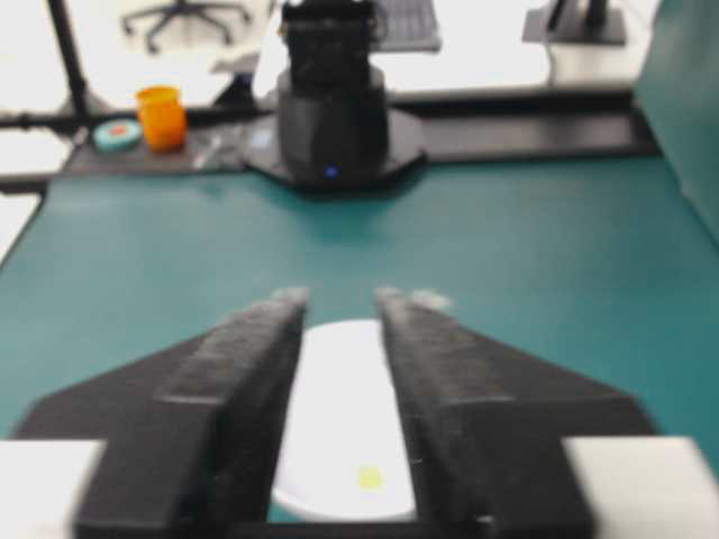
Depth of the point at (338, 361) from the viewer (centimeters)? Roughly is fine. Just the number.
50

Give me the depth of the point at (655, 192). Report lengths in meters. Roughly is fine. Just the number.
0.76

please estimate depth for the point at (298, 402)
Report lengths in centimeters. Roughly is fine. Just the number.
49

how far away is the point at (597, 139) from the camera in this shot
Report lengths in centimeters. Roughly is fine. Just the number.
85

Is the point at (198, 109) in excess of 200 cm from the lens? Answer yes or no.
no

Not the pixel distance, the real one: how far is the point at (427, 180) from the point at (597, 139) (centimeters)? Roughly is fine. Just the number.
22

